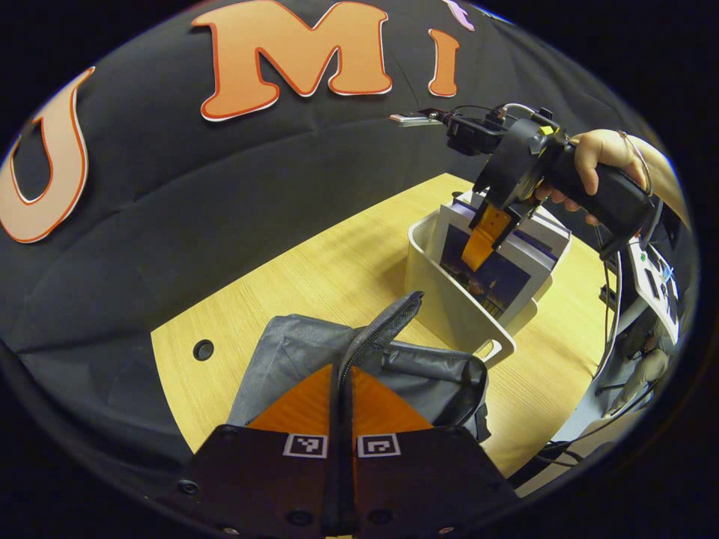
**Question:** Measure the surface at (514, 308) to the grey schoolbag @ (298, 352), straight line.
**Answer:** 33.8 centimetres

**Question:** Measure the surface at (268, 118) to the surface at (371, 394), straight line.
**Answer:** 41.7 centimetres

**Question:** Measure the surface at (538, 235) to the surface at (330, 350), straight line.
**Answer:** 37.8 centimetres

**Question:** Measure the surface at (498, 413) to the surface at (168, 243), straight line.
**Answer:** 66.8 centimetres

